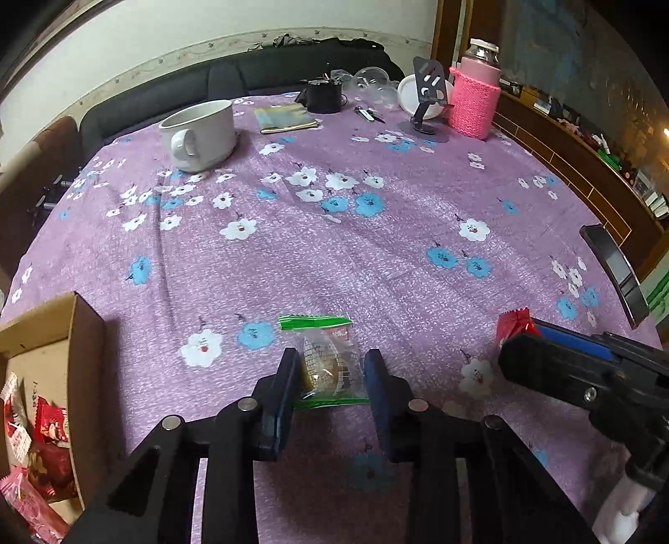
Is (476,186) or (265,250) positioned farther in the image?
(476,186)

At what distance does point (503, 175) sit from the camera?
0.863ft

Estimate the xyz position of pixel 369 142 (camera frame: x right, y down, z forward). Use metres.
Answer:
(0.048, -0.179, 0.276)

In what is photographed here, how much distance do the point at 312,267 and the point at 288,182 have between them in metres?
0.09

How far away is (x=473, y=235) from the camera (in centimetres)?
18.8

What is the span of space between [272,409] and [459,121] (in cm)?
46.7

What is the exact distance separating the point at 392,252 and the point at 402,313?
0.04m

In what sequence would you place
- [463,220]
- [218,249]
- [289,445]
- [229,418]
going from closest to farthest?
[229,418], [289,445], [218,249], [463,220]

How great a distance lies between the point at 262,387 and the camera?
0.297 ft

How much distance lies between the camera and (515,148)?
330 mm

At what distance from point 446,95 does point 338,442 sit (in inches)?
17.21

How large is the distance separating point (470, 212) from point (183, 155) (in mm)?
275

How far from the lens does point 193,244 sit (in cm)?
16.9

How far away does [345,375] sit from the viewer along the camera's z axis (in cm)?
11.6

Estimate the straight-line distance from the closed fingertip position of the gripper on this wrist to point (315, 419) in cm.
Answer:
3.4

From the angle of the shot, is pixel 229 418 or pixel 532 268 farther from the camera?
pixel 532 268

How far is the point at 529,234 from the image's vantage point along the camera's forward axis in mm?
198

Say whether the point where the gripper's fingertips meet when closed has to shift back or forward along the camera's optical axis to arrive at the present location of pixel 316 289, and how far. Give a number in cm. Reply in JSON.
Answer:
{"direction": "forward", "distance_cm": 2.1}

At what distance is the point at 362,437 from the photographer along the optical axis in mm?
107

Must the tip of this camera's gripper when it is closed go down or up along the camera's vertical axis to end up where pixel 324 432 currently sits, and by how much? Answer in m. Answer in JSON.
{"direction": "down", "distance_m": 0.033}

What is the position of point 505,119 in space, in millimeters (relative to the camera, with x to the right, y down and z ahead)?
(734, -711, 712)

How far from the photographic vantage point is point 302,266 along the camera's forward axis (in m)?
0.16

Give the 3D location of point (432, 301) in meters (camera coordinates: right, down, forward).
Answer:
(0.062, 0.008, 0.147)

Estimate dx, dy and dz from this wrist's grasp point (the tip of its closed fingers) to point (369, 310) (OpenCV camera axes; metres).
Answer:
(0.023, -0.022, 0.015)

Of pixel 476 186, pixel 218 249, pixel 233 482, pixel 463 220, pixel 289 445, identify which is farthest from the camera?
pixel 476 186

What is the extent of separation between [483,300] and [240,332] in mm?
156

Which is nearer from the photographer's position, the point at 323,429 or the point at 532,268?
the point at 323,429
